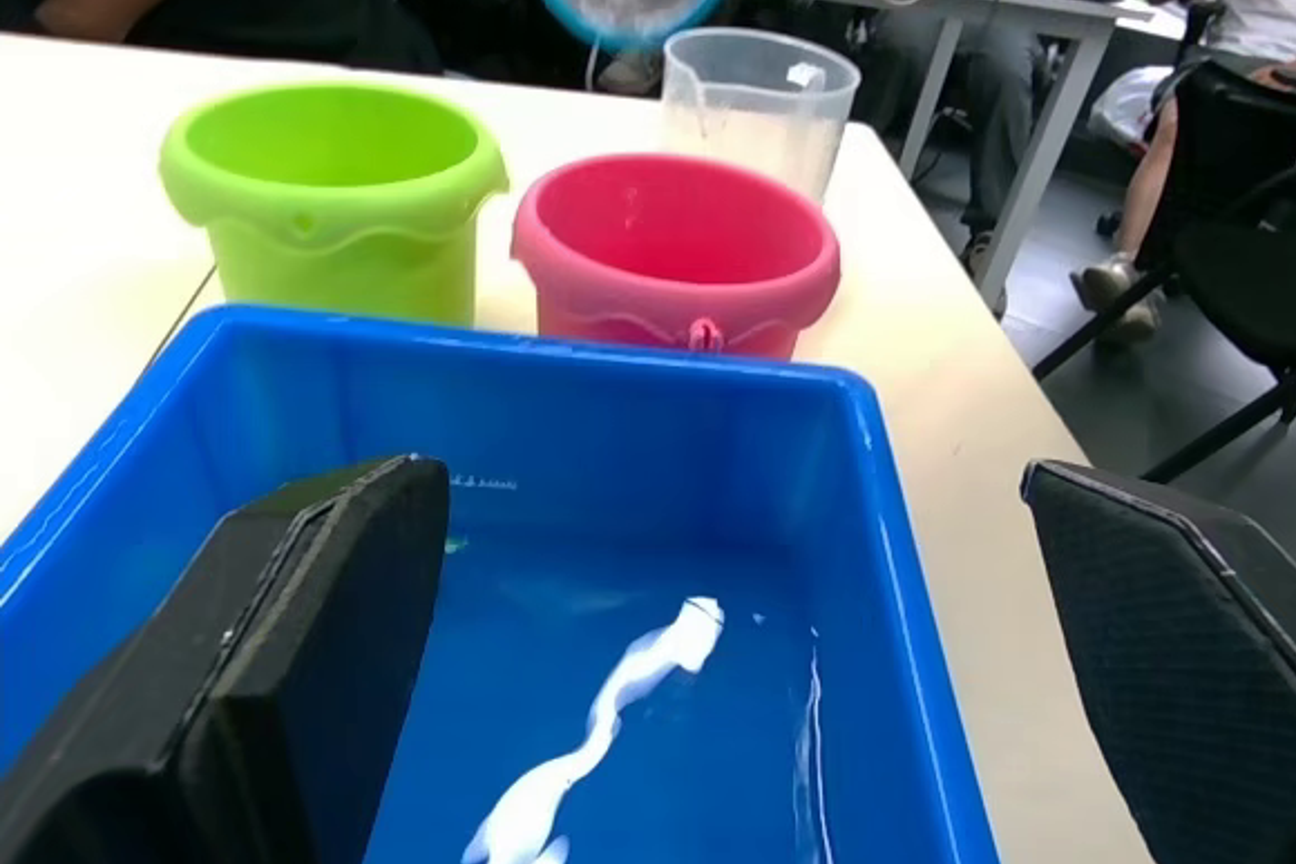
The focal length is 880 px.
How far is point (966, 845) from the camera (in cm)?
14.1
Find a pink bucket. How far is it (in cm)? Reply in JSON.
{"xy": [649, 248], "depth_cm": 34.2}
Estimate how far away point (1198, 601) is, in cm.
6.7
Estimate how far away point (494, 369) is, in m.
0.238
